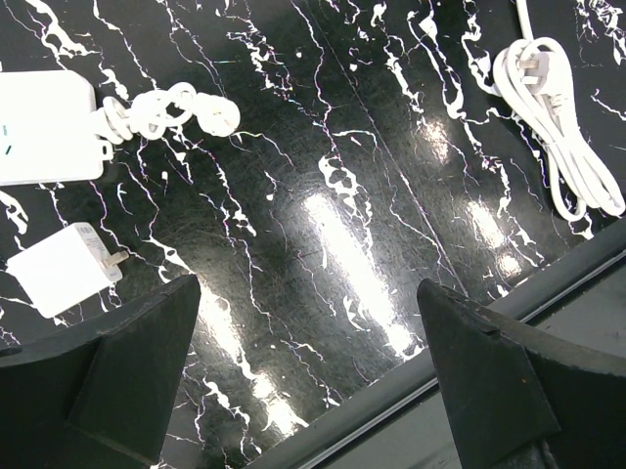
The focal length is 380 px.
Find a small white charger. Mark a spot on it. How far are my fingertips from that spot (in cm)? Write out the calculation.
Where the fingertips would meet: at (309, 287), depth ≈ 14.9 cm
Small white charger: at (70, 266), depth ≈ 28.6 cm
Forward = object depth - fingertip depth = 28.6 - 14.9 = 13.7 cm
Right of the fingertips ≈ -18.3 cm
Down from the fingertips ≈ 0.2 cm
Straight-line distance = √(forward² + right² + down²) = √(13.7² + (-18.3)² + 0.2²) = 22.9 cm
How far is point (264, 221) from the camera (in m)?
0.333
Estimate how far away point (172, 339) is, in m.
0.122
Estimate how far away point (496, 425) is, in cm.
8.8
